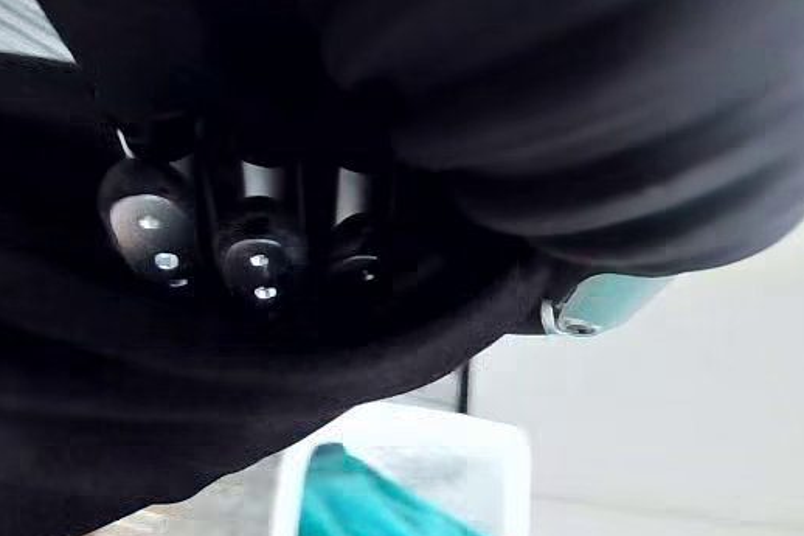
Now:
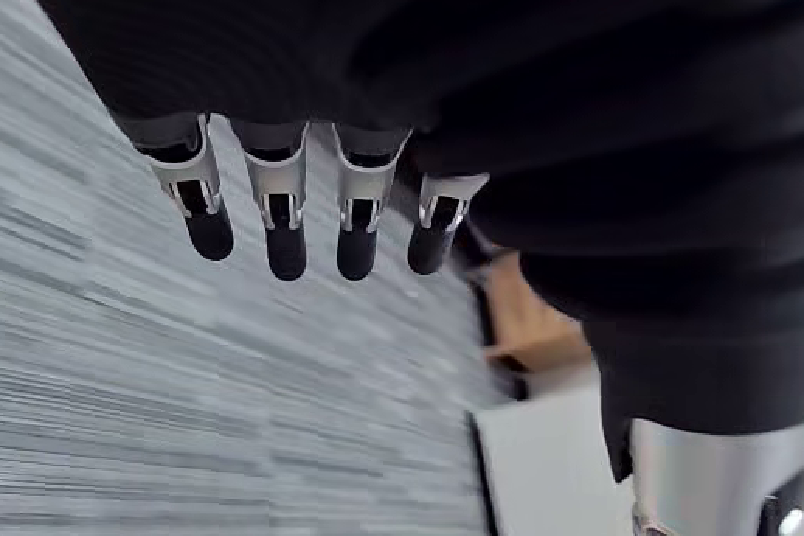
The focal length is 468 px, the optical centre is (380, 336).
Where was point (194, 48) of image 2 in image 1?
on the gripper
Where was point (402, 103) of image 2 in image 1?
on the gripper
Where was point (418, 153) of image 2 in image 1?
on the gripper
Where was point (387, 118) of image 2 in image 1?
on the gripper
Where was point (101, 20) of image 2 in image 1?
on the gripper
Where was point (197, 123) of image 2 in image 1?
on the gripper
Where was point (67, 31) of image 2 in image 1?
on the gripper
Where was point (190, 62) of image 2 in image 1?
on the gripper
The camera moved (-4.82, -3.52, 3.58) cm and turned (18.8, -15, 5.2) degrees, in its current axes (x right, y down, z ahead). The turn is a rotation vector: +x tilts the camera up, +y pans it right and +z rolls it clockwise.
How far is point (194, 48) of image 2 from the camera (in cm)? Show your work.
In image 1: it moves with the camera, so can't triangulate
Depth by eye ≈ 6.5 cm
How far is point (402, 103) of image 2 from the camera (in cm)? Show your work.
In image 1: it moves with the camera, so can't triangulate
Depth by eye ≈ 7.2 cm
